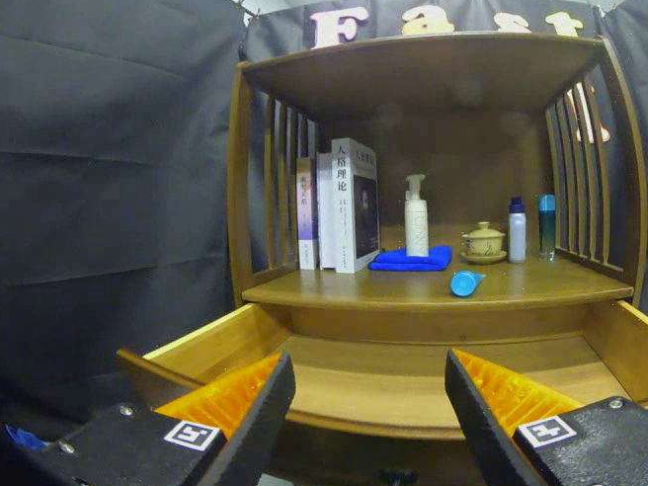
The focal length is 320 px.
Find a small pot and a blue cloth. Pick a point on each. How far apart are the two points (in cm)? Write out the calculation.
Small pot: at (481, 240), depth ≈ 57.6 cm
Blue cloth: at (393, 260), depth ≈ 59.1 cm
Difference in the image plane ≈ 17.0 cm
Depth difference = 59.1 − 57.6 = 1.5 cm
Distance = √(difference in the image plane² + depth difference²) = √(17.0² + 1.5²) = 17.1 cm
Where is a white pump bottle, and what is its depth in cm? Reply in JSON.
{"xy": [416, 205], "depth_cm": 62.6}
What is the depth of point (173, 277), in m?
0.905
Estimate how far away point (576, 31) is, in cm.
104.9
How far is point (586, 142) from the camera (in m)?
0.435
